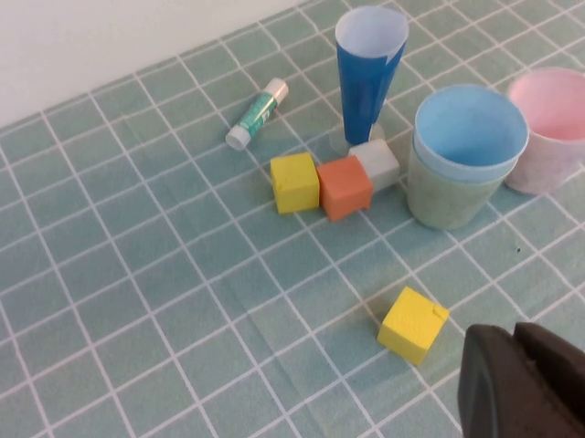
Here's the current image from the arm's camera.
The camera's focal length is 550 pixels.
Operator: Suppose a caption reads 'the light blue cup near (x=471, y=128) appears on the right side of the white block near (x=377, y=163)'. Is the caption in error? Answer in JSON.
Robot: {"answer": "no"}
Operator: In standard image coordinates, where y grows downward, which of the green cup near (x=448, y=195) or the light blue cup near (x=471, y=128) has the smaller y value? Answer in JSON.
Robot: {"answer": "the light blue cup"}
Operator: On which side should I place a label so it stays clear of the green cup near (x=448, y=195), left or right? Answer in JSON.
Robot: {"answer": "left"}
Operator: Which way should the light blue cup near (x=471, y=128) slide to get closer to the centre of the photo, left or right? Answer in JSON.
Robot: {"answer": "left"}
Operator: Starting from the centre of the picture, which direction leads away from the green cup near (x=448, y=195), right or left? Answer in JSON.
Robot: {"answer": "left"}
